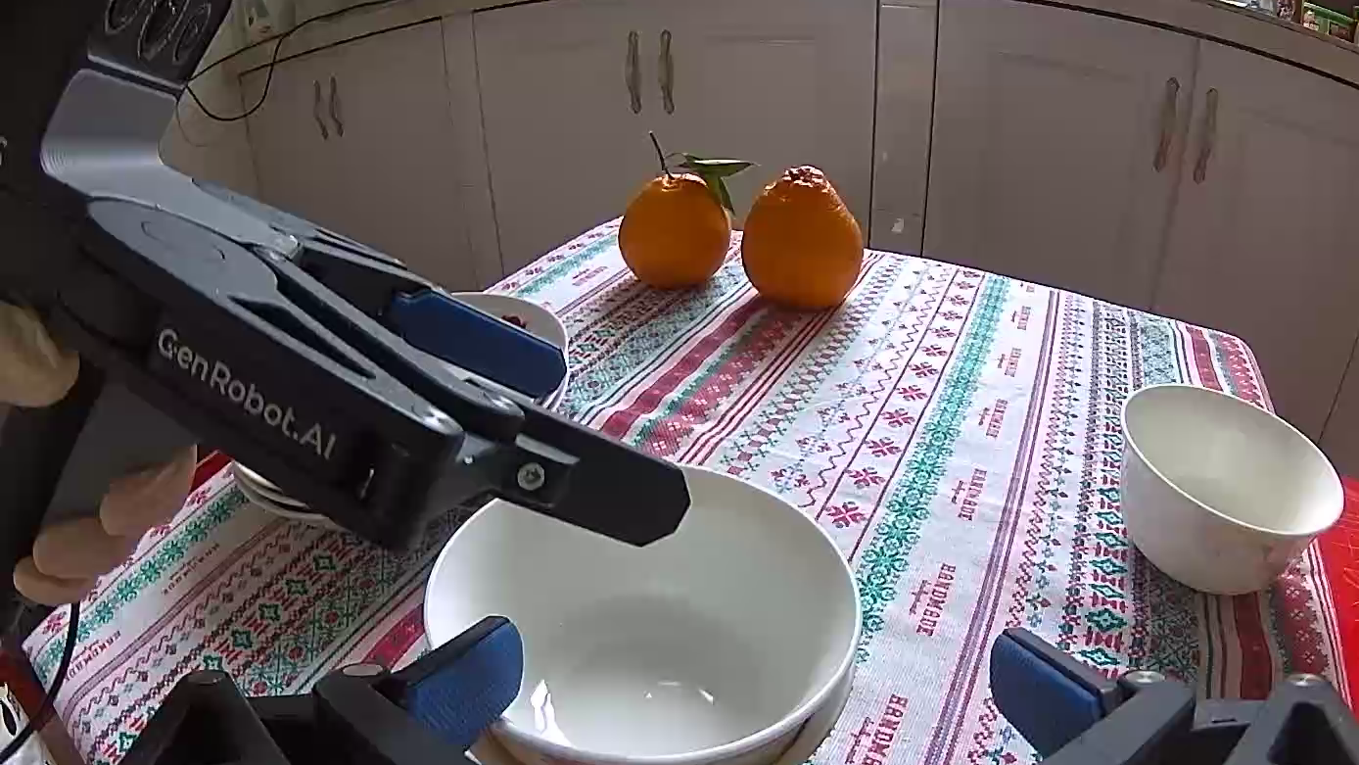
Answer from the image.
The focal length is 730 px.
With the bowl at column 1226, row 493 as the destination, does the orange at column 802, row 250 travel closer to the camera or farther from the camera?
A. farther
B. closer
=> B
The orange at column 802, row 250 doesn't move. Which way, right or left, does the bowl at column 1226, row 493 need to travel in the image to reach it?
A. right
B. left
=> B
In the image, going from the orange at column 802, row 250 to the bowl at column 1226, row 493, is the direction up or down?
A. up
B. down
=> B
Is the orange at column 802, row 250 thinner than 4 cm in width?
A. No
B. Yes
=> A
